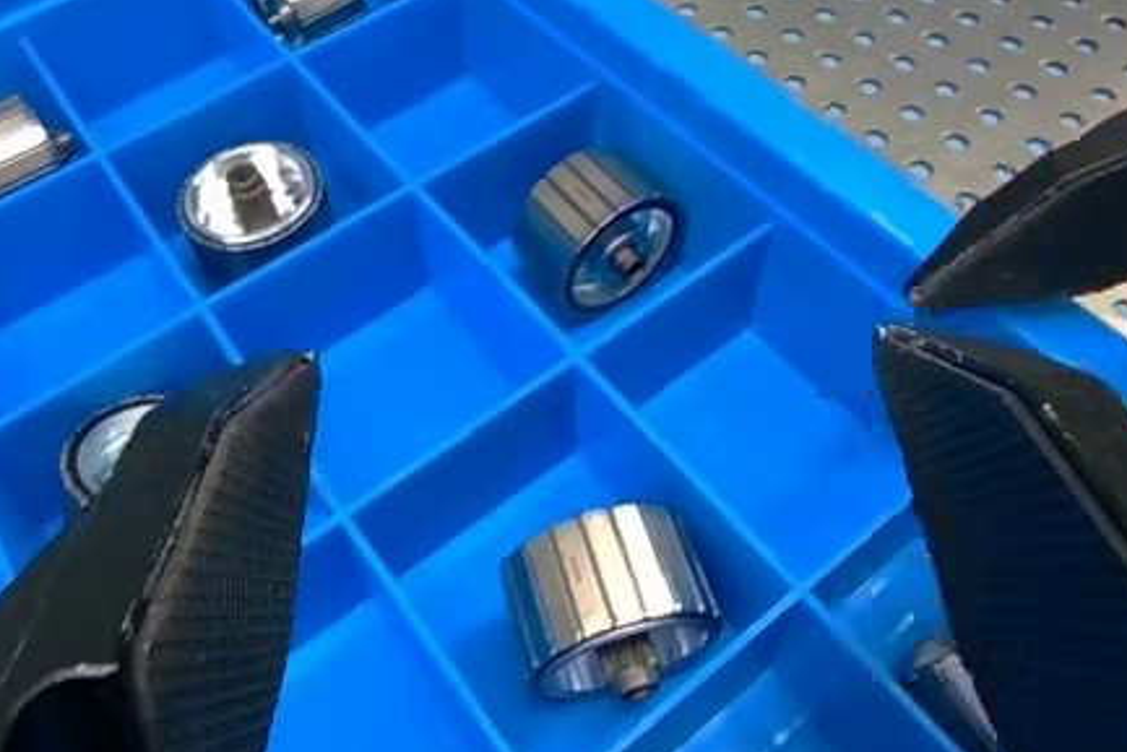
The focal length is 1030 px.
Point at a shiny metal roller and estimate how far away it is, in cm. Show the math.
Pixel: (610, 594)
Endpoints: (586, 511), (640, 698)
Span in pixels = sqrt((640 - 586)**2 + (698 - 511)**2) = 195 px
Actual span ~ 3.2 cm
Distance from the camera = focal length * actual span / span in pixels = 1030 * 3.2 / 195 = 16.9 cm
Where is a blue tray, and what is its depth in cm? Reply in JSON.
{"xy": [128, 16], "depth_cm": 27.4}
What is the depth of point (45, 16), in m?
0.26
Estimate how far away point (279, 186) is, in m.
0.24
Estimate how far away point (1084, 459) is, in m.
0.07
